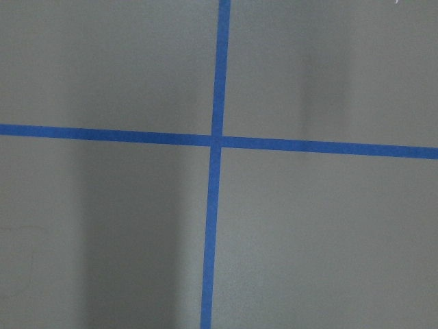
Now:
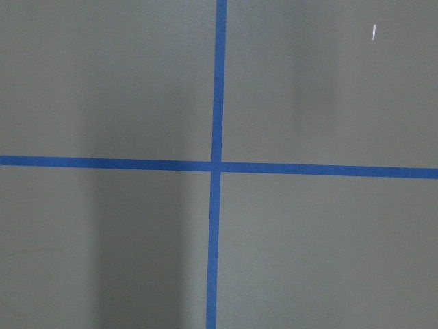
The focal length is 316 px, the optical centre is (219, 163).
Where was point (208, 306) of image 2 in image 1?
[204, 292]
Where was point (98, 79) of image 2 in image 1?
[88, 40]
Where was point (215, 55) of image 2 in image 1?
[218, 15]
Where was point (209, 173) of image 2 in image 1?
[208, 147]
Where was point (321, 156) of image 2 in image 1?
[333, 132]
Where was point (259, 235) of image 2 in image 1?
[261, 217]
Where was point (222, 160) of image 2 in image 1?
[223, 134]
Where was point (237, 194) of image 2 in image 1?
[239, 172]
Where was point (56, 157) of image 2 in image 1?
[40, 126]
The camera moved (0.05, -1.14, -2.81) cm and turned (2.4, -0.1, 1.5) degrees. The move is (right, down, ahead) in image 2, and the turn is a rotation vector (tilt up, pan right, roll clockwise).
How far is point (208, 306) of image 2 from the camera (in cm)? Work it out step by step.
In image 1: (204, 292)
Lens distortion: small
Without the rotation = (204, 292) rotated by (-2.4, 0.1, -1.5) degrees = (208, 308)
Shift in y = 308 - 306 = 2 px, too small to triangulate
Depth ~ 32.1 cm
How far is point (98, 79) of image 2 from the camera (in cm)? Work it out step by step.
In image 1: (88, 40)
Lens distortion: small
Without the rotation = (88, 40) rotated by (-2.4, 0.1, -1.5) degrees = (88, 58)
Shift in y = 58 - 79 = -21 px
Pixels from centre = 58 - 163 = -105 px
Depth = (focal length * move down - pixels from centre * move ahead) / shift = (316 * (-1.14) - (-105) * (-2.81)) / (-21) = (-360.24 - 295.05) / (-21) = -655.29 / (-21) = 31.2 cm
